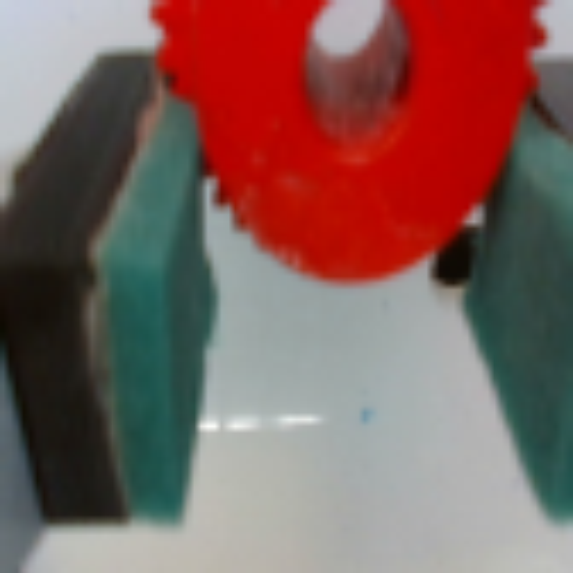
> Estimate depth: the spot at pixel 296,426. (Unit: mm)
Around 312 mm.
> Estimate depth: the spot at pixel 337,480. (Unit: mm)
Around 319 mm.
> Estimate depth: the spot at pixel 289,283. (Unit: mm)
Around 297 mm.
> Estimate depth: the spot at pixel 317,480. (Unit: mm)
Around 319 mm.
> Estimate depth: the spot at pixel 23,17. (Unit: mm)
Around 261 mm.
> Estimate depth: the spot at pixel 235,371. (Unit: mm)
Around 307 mm.
